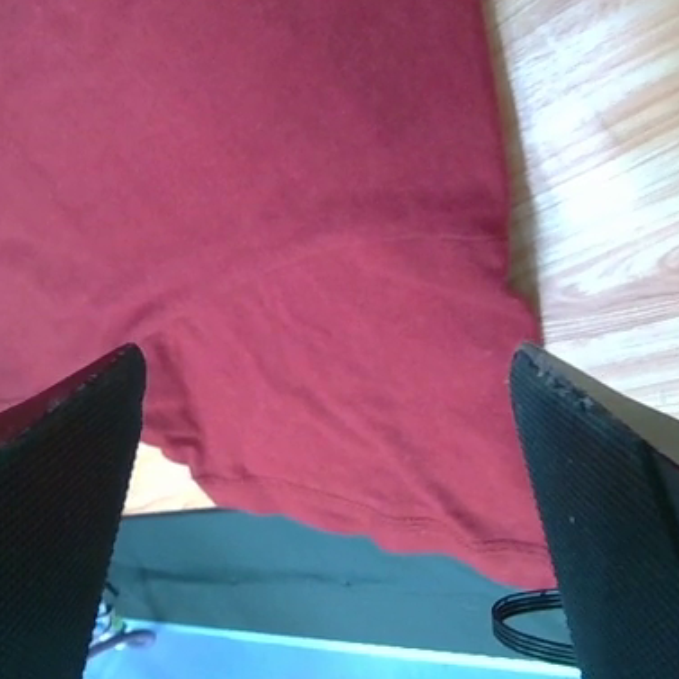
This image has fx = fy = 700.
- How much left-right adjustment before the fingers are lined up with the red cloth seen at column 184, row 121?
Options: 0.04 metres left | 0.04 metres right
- 0.04 metres left
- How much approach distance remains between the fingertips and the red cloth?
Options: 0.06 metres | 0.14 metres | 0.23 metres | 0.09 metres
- 0.09 metres
